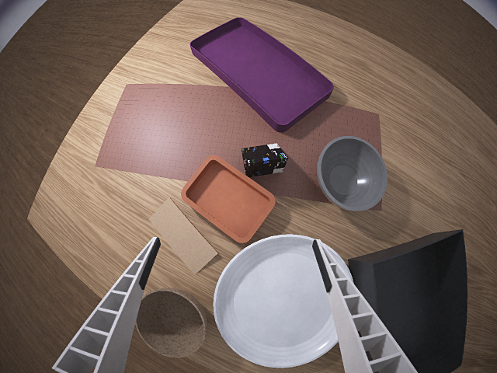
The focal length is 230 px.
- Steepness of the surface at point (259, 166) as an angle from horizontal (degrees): 90 deg
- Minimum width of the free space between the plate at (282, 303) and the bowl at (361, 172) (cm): 5.9 centimeters
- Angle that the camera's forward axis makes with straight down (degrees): 14 deg
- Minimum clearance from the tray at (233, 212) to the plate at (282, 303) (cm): 0.6 centimeters
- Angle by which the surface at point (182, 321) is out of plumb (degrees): 90 deg
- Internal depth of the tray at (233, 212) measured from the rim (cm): 1.9 centimeters
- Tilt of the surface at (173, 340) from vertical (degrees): 19 deg
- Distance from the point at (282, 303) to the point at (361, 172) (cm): 25.9 centimeters
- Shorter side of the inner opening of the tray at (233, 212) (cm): 7.5 centimeters
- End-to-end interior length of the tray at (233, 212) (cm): 11.7 centimeters
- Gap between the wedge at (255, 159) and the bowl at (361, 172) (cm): 4.8 centimeters
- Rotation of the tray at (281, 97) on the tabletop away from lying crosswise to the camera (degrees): 50 deg
